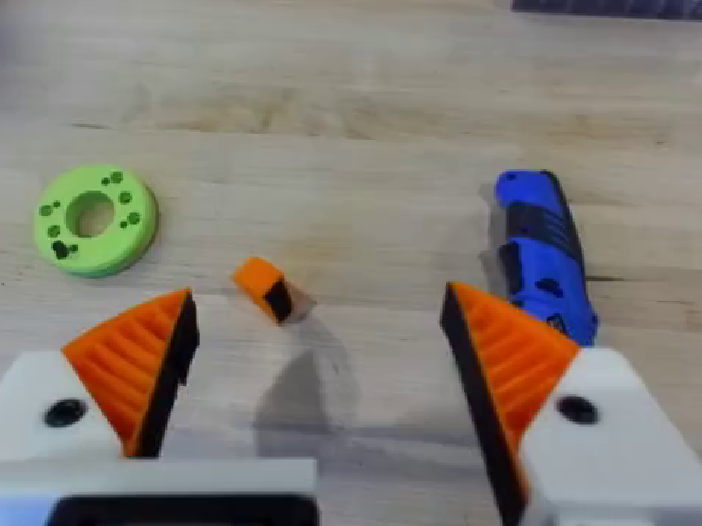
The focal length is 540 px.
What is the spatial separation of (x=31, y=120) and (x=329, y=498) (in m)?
0.384

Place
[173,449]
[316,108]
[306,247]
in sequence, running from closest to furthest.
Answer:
[173,449]
[306,247]
[316,108]

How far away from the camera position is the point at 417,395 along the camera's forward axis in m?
0.373

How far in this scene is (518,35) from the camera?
1.521 feet

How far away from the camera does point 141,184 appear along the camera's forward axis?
1.293 feet

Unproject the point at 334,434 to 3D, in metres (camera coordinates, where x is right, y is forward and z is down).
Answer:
(-0.012, 0.363, 0.116)

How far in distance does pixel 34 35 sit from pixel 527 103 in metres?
0.433

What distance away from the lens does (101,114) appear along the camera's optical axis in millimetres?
434

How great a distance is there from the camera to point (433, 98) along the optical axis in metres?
0.444

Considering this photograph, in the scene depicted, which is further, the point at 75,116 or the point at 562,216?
the point at 75,116

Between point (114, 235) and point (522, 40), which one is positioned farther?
point (522, 40)

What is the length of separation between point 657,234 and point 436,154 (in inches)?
6.75

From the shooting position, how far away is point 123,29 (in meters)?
0.460

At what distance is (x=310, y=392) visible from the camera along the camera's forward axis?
0.371 meters

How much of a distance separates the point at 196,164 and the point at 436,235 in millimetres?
197

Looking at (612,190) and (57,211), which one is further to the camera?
(612,190)

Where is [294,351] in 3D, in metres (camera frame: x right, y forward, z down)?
(-0.040, 0.380, 0.063)

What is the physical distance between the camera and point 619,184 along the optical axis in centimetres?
42.3

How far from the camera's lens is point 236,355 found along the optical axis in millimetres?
377

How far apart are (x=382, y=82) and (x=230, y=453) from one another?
0.313m

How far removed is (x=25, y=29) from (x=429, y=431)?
0.483 metres

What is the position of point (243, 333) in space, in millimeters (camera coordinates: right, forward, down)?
(-78, 382, 51)

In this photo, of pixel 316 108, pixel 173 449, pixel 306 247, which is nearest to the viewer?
pixel 173 449
